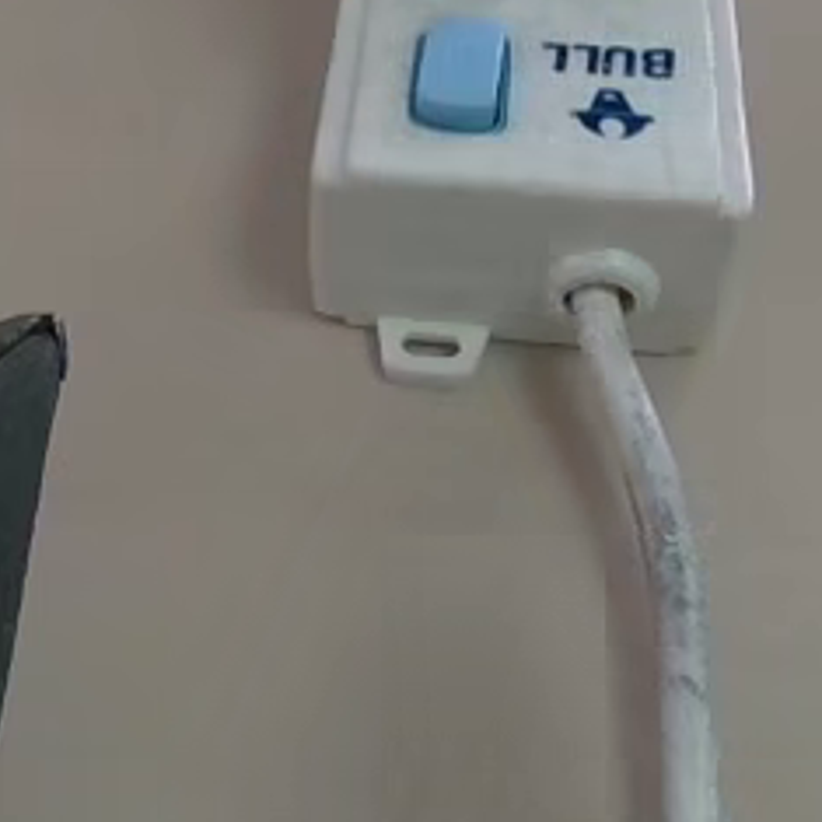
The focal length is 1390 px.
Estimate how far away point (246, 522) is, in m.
0.19
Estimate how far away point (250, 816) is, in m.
0.17
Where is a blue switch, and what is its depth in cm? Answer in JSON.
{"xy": [463, 61], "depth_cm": 18.5}
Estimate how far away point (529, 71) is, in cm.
19.0
